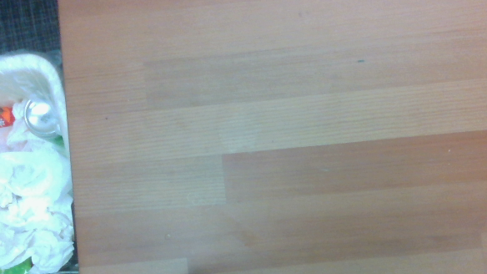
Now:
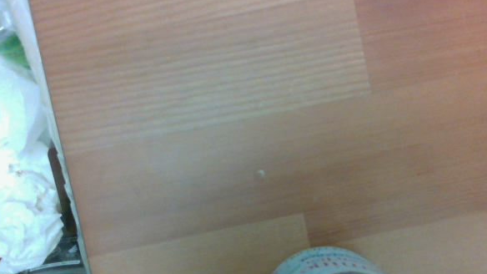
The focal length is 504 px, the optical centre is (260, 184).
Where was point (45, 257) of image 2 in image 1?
[60, 267]
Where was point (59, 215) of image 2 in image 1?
[72, 242]
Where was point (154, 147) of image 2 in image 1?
[118, 217]
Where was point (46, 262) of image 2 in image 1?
[60, 270]
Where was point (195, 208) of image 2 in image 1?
[134, 249]
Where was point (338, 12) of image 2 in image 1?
[214, 163]
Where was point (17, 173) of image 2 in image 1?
[51, 213]
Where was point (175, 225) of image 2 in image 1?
[123, 256]
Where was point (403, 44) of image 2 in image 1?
[243, 182]
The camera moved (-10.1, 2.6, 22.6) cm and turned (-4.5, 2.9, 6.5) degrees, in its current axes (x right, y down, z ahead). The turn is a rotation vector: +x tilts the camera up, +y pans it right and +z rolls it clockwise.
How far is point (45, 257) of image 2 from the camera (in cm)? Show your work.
Same point in image 1: (60, 267)
Lens distortion: small
Corrected for the turn = (60, 267) rotated by (4.5, -2.9, -6.5) degrees = (41, 252)
Shift in y = 252 - 257 = -5 px, too small to triangulate
Estimated depth ≈ 36.3 cm
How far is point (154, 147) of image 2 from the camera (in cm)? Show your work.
Same point in image 1: (118, 217)
Lens distortion: small
Corrected for the turn = (118, 217) rotated by (4.5, -2.9, -6.5) degrees = (93, 195)
Shift in x = 93 - 154 = -61 px
Pixels from centre = 93 - 260 = -167 px
Depth = (focal length × move right - pixels from centre × move ahead) / shift = (504 × (-10.1) - (-167) × 22.6) / (-61) = (-5090.4 - (-3774.2)) / (-61) = -1316.2 / (-61) = 21.6 cm
